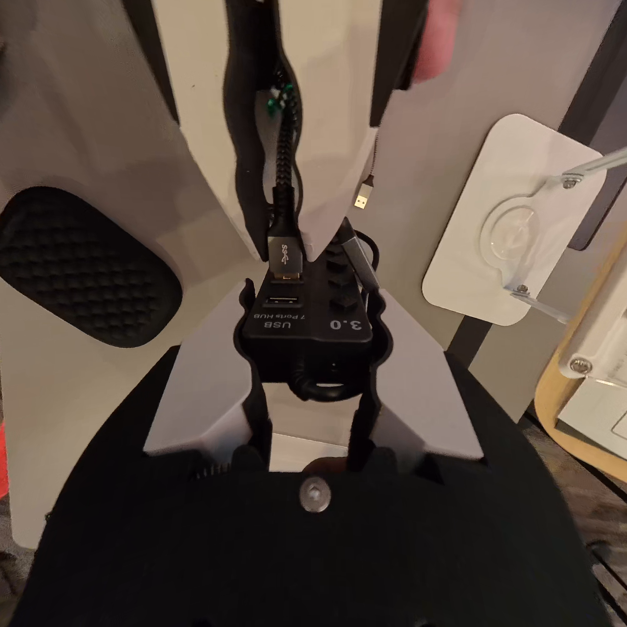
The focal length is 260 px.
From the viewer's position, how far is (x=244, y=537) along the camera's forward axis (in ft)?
0.145

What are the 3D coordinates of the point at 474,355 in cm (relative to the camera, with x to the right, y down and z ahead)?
(24.2, 6.3, 39.4)

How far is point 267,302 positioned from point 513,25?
39.6cm

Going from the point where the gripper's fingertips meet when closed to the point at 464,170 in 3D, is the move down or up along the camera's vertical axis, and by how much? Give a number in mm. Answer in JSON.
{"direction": "up", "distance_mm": 152}

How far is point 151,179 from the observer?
0.926 ft

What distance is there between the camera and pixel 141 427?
2.56 inches

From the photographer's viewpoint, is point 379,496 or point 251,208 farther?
point 251,208

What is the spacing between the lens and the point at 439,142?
296 mm

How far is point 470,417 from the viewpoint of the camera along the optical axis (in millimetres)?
68

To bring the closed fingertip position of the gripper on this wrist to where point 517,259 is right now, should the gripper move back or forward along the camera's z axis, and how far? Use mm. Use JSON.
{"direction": "forward", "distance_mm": 186}

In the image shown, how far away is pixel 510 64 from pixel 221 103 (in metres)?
0.361

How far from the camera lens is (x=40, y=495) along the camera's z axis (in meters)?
0.403

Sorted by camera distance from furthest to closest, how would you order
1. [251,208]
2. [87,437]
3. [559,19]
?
[87,437] > [559,19] > [251,208]

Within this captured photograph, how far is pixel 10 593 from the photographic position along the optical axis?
1.576 m

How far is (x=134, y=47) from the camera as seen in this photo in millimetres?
246

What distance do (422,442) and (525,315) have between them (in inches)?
16.70

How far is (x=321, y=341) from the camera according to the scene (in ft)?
0.285

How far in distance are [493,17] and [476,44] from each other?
25mm

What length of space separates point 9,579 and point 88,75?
8.863 feet

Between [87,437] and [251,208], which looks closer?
[251,208]

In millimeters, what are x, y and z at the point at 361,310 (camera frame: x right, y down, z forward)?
(19, -1, 102)

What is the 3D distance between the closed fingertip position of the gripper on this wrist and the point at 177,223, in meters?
0.230

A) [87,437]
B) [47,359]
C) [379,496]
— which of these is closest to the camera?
[379,496]

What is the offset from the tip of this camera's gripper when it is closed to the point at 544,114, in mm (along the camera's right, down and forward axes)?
(259, -208, 143)

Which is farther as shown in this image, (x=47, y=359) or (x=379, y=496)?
(x=47, y=359)

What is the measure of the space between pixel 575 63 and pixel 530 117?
6.2 cm

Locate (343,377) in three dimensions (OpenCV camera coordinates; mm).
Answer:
(11, 23, 94)
